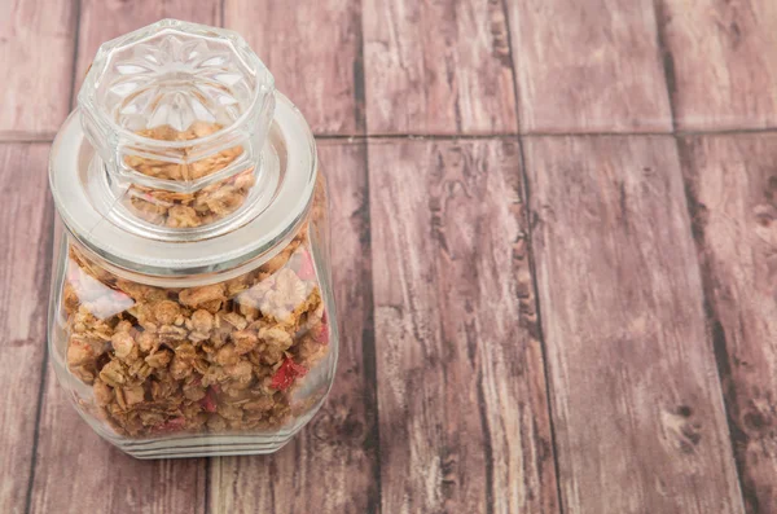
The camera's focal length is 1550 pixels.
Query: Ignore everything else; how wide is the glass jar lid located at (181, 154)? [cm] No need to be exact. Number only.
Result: 8
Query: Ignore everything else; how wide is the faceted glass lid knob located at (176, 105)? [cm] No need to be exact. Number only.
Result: 6
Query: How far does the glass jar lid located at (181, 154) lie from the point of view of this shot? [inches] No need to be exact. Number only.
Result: 18
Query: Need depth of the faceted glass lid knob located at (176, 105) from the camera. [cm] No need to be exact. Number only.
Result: 48
